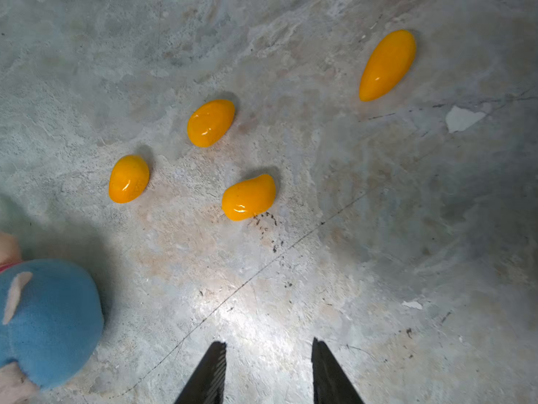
Question: How far back from the lens is the plush toy located at (21, 321)? [inches] Leave out the unit.
Answer: 6.0

Question: gripper to the plush toy located at (21, 321): go left or go right?
Answer: left

